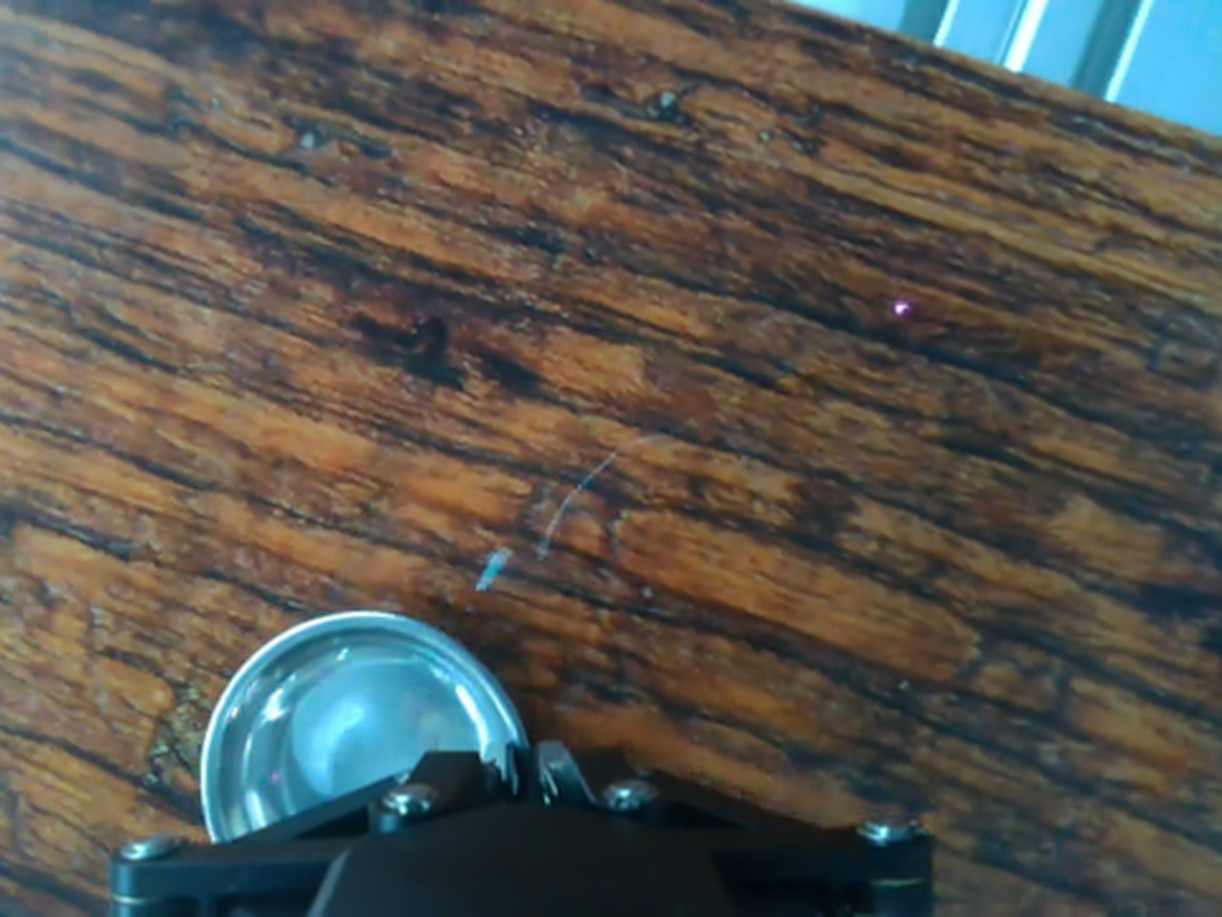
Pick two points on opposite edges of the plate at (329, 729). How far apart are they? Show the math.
True size ≈ 6.1 cm
Opposite edges: (202, 746), (489, 675)
Apparent size = √((489 − 202)² + (746 − 675)²) = 296 px
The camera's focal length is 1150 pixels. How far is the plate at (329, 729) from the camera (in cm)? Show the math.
Depth = focal length × true size ÷ apparent size = 1150 × 6.1 ÷ 296 = 23.7 cm
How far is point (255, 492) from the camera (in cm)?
27.8
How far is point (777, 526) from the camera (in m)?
0.267
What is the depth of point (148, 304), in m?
0.278
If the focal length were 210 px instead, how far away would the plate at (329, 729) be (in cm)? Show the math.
Depth = focal length × true size ÷ apparent size = 210 × 6.1 ÷ 296 = 4.3 cm
